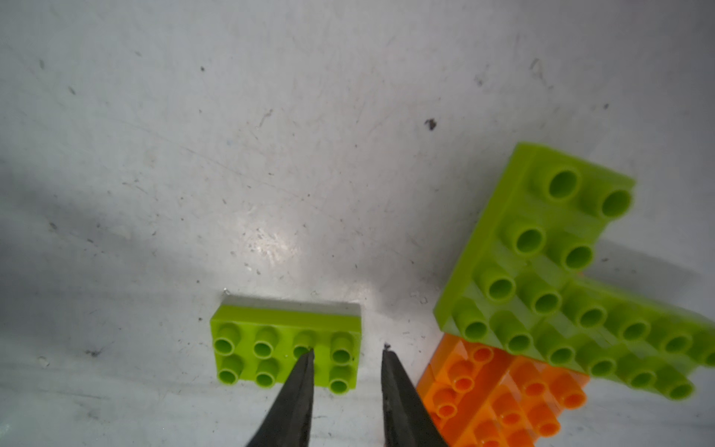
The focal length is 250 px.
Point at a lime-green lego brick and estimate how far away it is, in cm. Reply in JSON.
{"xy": [261, 339], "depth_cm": 10.2}
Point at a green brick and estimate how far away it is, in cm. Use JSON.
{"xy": [517, 301], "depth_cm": 8.7}
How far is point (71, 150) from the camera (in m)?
0.091
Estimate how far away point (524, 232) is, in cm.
7.8
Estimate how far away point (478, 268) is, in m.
0.083
